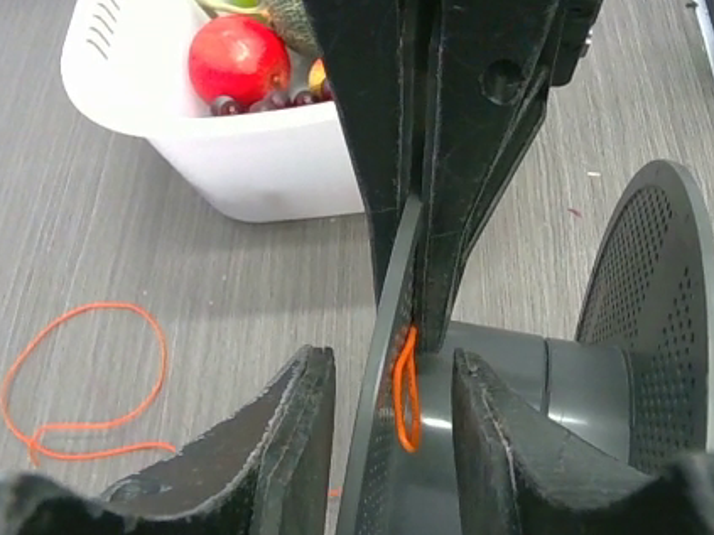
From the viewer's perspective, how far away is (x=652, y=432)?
0.154 meters

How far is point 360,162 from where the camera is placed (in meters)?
0.149

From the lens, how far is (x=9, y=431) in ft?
1.595

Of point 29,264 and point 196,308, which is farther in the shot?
point 29,264

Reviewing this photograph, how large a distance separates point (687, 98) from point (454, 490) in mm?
415

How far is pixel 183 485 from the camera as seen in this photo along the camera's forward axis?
3.04 inches

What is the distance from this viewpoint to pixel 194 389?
0.464 m

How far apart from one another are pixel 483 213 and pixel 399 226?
32 mm

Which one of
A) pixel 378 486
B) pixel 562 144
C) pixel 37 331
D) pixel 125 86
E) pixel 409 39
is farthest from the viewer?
pixel 37 331

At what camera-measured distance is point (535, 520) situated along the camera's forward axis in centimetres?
5.9

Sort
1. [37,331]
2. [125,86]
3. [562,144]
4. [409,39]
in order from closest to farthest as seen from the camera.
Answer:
[409,39], [125,86], [562,144], [37,331]

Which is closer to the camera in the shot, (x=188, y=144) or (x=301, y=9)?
(x=188, y=144)

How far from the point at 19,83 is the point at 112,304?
0.307 meters

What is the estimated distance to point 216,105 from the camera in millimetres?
508

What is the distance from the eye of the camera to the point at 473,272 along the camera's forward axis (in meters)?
0.454

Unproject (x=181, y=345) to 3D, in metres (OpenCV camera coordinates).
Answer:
(-0.125, 0.056, 0.485)

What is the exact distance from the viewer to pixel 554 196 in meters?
0.467

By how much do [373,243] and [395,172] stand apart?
0.021 meters

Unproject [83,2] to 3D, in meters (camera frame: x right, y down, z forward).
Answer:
(-0.181, -0.176, 0.457)

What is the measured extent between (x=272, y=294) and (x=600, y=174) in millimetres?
251

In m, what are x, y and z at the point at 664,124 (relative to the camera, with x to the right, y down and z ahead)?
(0.227, -0.106, 0.474)

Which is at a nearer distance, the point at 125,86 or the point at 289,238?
the point at 125,86

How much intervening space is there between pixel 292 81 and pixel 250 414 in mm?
490
